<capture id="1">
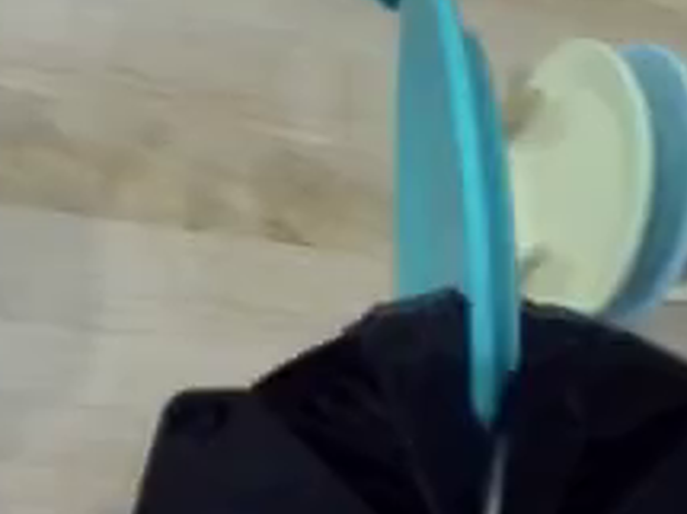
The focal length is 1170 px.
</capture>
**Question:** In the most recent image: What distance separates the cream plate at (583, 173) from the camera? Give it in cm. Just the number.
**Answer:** 45

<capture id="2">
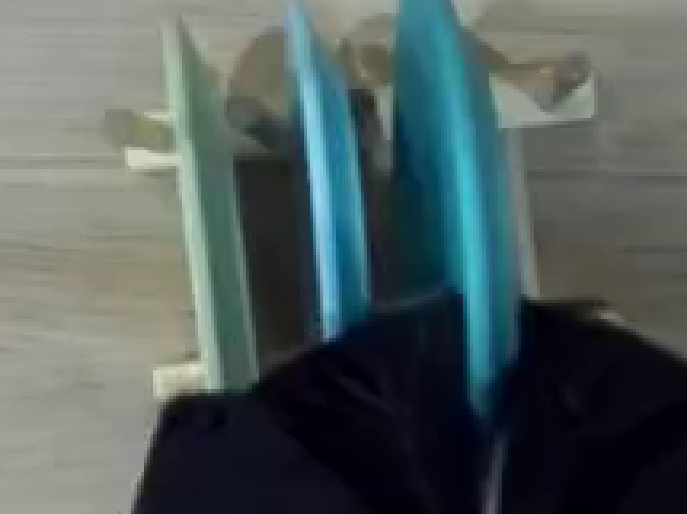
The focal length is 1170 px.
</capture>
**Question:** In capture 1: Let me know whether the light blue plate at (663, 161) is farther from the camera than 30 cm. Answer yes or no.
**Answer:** yes

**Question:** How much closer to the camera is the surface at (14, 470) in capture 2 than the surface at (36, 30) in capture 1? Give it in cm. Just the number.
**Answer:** 17

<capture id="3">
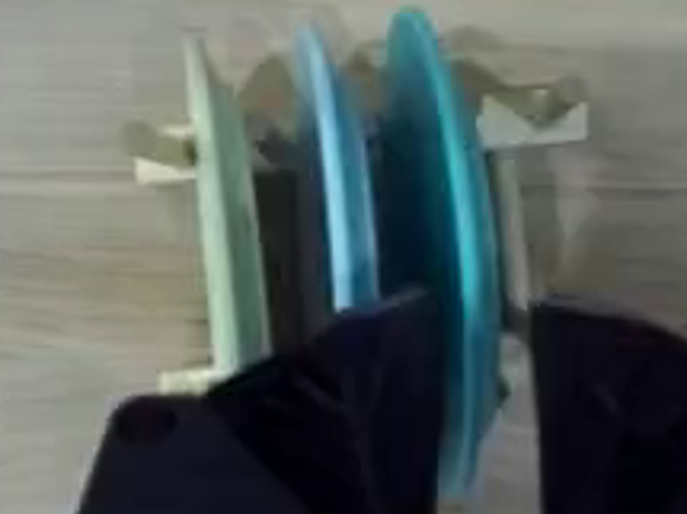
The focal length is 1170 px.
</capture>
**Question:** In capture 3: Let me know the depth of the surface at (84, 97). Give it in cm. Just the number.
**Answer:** 34

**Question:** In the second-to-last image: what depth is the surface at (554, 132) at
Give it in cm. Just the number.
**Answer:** 32

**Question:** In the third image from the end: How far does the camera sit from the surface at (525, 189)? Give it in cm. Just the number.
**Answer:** 50

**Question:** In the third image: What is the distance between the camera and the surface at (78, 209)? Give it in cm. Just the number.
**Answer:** 35

